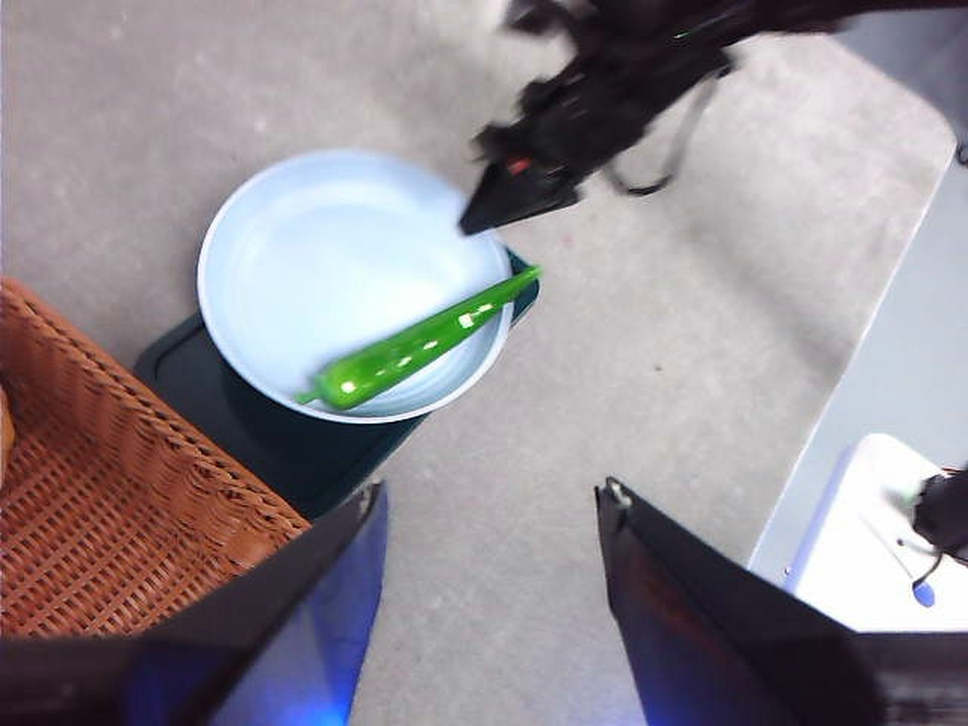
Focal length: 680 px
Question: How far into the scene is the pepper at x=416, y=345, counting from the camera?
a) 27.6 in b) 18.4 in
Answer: b

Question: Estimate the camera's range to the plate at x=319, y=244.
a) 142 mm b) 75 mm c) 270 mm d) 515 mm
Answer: d

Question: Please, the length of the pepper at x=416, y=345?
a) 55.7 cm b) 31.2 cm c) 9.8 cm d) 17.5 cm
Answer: d

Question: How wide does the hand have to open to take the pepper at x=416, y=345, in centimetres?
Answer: 2.9 cm.

